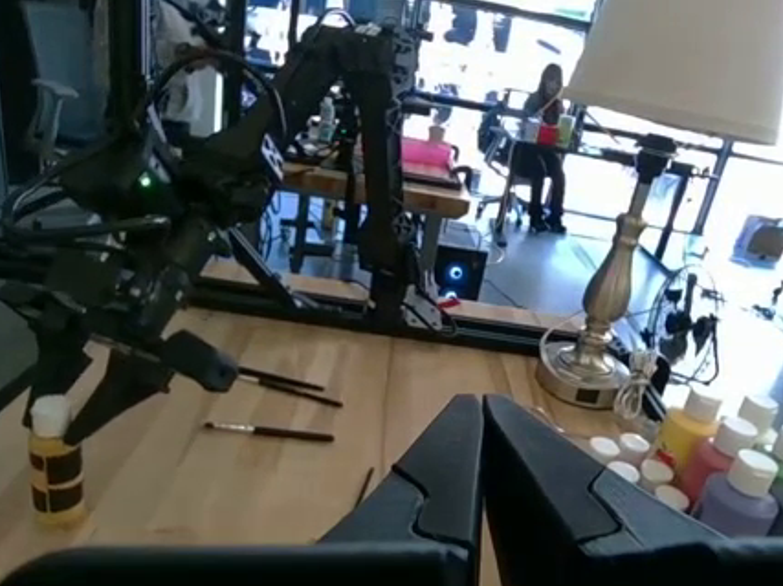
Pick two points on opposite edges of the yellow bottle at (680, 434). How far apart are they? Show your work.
Physical size ≈ 7.2 cm
Endpoints: (658, 459), (714, 396)
Size in the image = sqrt((714 - 658)^2 + (459 - 396)^2) = 84 px
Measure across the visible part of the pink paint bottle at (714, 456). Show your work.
Physical size ≈ 7.6 cm
Endpoints: (682, 491), (747, 422)
Size in the image = sqrt((747 - 682)^2 + (491 - 422)^2) = 95 px
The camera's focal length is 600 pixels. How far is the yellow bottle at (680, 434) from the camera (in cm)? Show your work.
Depth = focal length * physical size / size in the image = 600 * 7.2 / 84 = 51.4 cm
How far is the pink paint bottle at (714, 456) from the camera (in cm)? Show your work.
Depth = focal length * physical size / size in the image = 600 * 7.6 / 95 = 48.0 cm
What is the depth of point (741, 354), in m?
3.383
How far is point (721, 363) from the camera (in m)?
3.209
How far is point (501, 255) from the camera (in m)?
4.026
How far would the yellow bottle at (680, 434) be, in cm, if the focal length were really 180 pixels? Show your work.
Depth = focal length * physical size / size in the image = 180 * 7.2 / 84 = 15.4 cm
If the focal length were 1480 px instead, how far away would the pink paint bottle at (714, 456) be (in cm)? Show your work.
Depth = focal length * physical size / size in the image = 1480 * 7.6 / 95 = 118.4 cm
